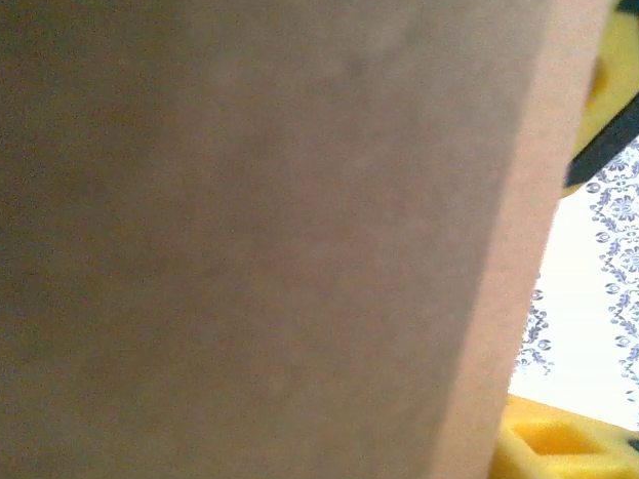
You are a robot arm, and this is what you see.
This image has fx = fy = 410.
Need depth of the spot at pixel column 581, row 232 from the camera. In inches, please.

18.8 inches

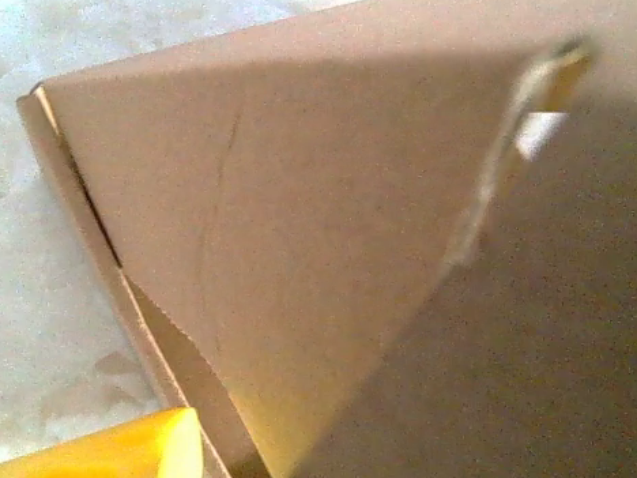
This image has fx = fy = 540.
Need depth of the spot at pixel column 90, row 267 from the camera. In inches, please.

7.1 inches

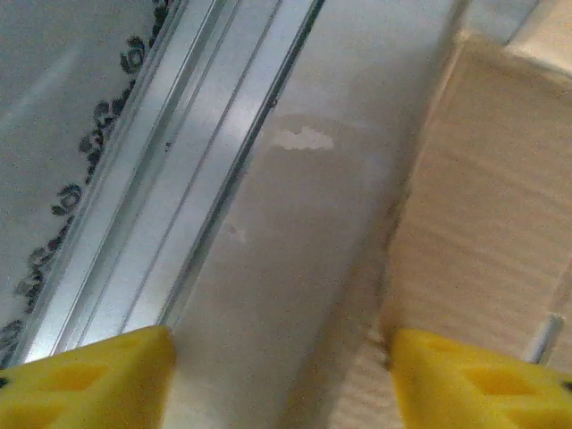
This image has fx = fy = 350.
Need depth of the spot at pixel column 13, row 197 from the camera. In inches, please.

3.9 inches

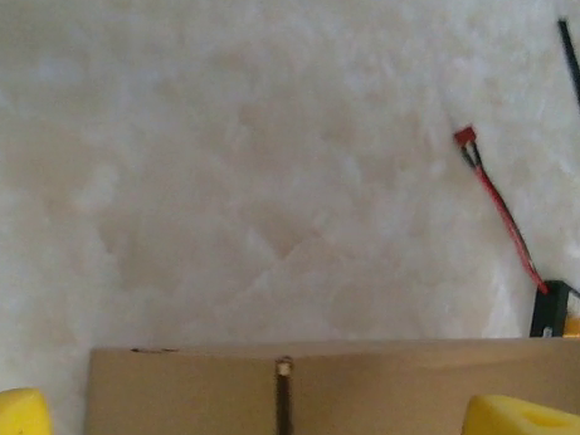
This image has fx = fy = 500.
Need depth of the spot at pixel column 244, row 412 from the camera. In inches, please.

4.0 inches

